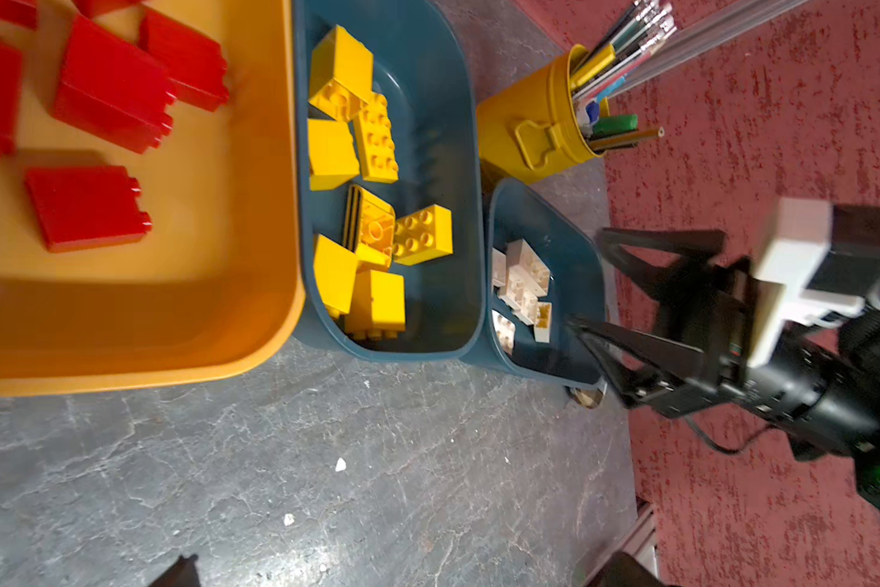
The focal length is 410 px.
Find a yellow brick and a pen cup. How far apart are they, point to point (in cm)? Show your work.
Yellow brick: at (425, 228), depth ≈ 31.9 cm
Pen cup: at (526, 124), depth ≈ 36.8 cm
Difference across the image ≈ 13.7 cm
Depth difference = 36.8 - 31.9 = 4.9 cm
Distance = √(difference across the image² + depth difference²) = √(13.7² + 4.9²) = 14.5 cm
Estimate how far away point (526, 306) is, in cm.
46.5
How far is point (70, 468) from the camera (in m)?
0.192
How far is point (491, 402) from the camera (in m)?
0.432
